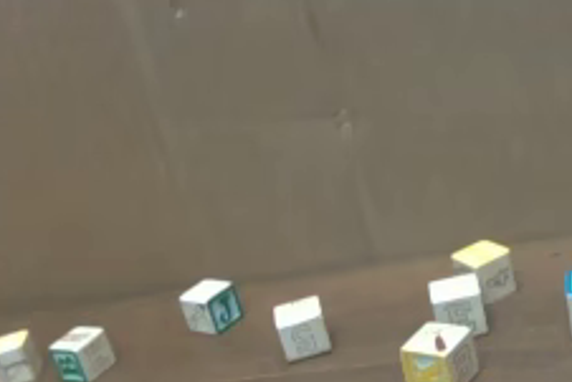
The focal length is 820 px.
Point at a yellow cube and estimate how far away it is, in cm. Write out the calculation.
Pixel: (441, 352)
Endpoints: (403, 360), (477, 360)
Span in pixels = 477 - 403 = 74 px
Actual span ≈ 4.1 cm
Distance = focal length × actual span / span in pixels = 820 × 4.1 / 74 = 45.4 cm
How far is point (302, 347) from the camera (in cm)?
53.8
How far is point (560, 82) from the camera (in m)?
0.563
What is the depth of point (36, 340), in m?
0.696
